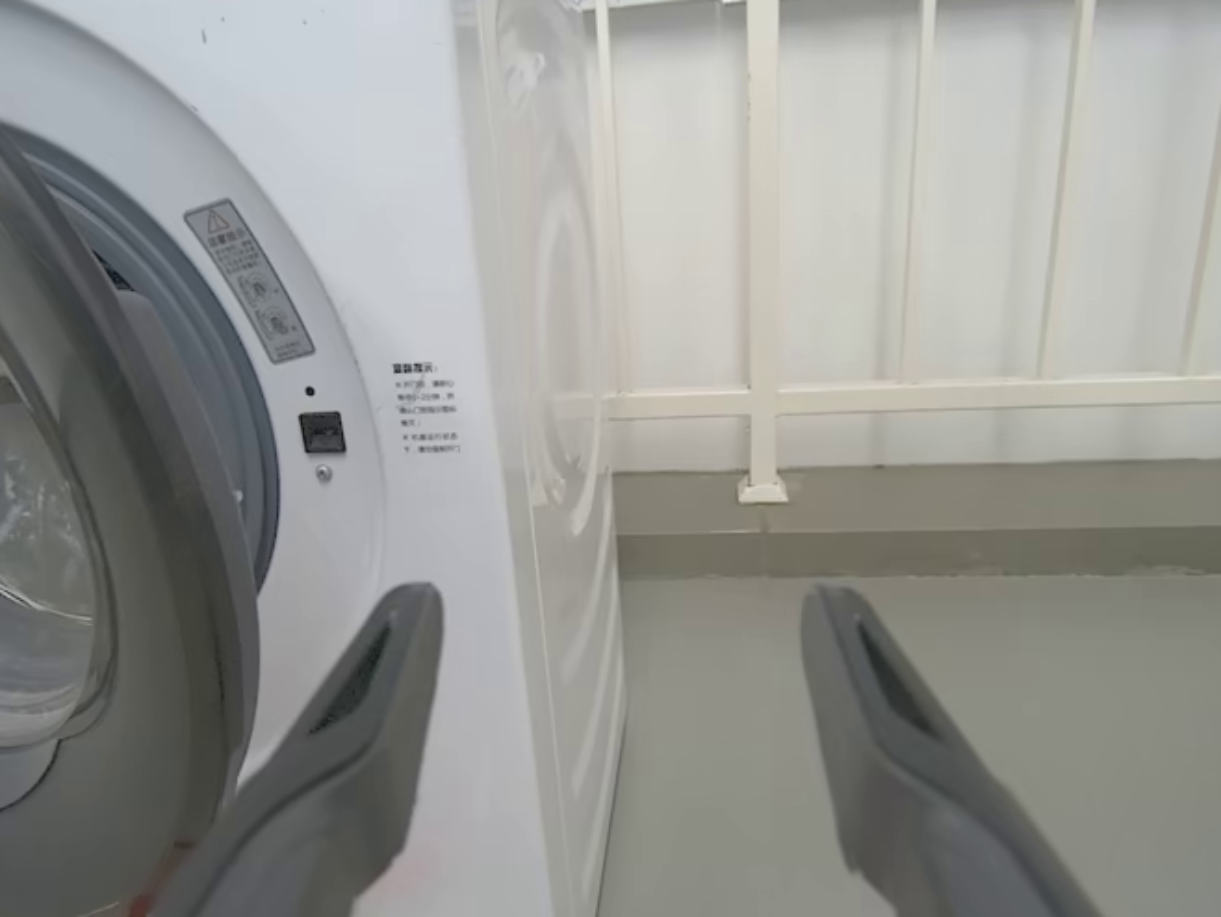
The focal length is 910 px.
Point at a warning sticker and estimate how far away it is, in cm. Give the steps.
Position in the image: (218, 225)
Edges: (206, 206), (298, 356)
Apparent size = √((298 − 206)² + (356 − 206)²) = 176 px
Physical size ≈ 8.2 cm
Distance from the camera = focal length × physical size / apparent size = 910 × 8.2 / 176 = 42.4 cm
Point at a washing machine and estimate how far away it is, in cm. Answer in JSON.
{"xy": [4, 192], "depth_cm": 29.6}
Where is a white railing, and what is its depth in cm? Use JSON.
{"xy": [754, 405], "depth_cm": 119.0}
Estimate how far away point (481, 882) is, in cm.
52.4
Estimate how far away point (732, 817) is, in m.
0.79
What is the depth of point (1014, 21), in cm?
109.6
